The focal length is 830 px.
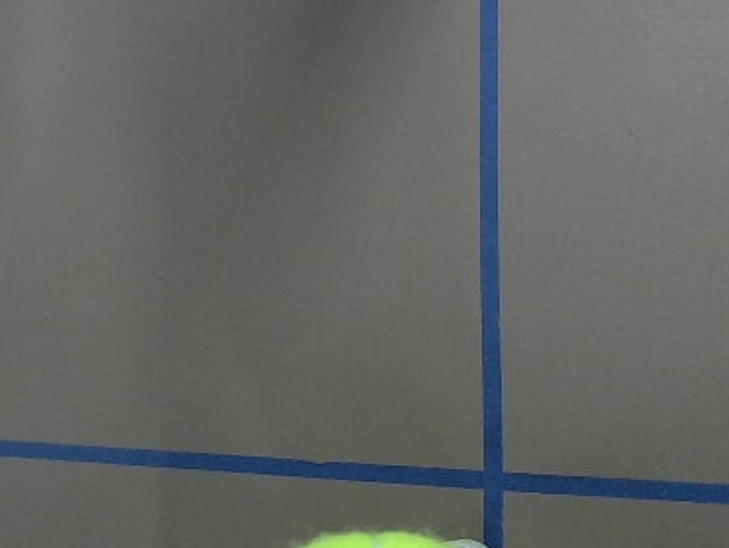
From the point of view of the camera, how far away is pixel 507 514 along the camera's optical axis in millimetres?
443

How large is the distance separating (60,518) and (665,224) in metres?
0.387

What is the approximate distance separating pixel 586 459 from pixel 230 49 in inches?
12.33

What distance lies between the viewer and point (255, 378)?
0.477 metres

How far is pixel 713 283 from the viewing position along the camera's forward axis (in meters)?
0.437

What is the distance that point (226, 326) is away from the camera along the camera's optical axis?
48.4 cm

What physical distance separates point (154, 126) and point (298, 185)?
0.102 m

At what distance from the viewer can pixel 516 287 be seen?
1.493ft

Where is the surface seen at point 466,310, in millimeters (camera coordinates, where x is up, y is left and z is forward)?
(-20, -56, 459)

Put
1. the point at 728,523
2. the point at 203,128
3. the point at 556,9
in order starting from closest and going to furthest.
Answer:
the point at 728,523 < the point at 556,9 < the point at 203,128

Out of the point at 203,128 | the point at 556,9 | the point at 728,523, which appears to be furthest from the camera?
the point at 203,128

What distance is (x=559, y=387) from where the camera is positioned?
44.5 cm

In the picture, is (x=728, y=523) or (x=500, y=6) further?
(x=500, y=6)

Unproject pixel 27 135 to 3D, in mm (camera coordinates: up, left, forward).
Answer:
(90, 218, 523)

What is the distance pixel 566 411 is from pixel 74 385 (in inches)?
11.42

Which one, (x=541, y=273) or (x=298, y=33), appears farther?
(x=298, y=33)

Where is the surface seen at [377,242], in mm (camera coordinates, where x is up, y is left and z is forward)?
(18, -7, 472)

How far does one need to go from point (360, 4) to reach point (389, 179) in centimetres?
10.8

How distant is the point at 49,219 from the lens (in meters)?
0.513

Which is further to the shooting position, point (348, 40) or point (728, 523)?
point (348, 40)

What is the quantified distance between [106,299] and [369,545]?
390mm

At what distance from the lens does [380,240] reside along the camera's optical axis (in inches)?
18.57

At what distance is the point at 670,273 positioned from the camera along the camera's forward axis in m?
0.441
